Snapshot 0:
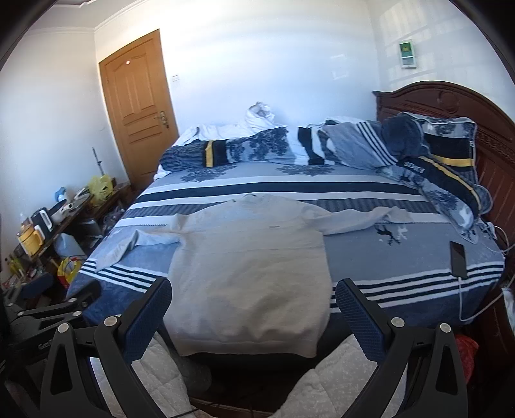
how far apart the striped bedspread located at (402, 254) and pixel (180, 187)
109.1 centimeters
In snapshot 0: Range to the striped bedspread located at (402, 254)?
46.8 centimeters
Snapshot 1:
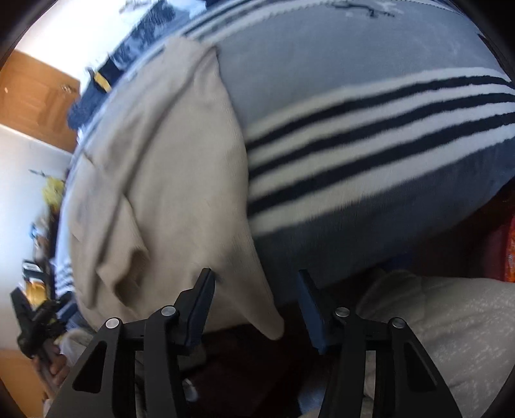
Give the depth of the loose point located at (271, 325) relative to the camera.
12.5 centimeters
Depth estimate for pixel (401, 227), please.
9.5 centimeters
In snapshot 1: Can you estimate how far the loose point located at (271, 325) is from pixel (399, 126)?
16.3 centimeters
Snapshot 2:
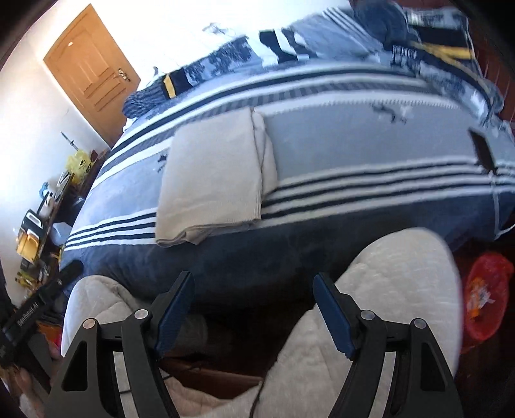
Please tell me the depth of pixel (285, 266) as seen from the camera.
30.1 centimeters
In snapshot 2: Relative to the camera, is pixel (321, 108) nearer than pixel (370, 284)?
no
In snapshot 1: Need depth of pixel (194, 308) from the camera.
8.1 centimeters
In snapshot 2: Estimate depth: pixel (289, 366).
14.2 centimeters
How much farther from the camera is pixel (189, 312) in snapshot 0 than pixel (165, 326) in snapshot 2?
35.8 centimeters
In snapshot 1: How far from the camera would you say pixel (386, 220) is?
9.8 centimeters
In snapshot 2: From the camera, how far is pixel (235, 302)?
34.7 centimeters
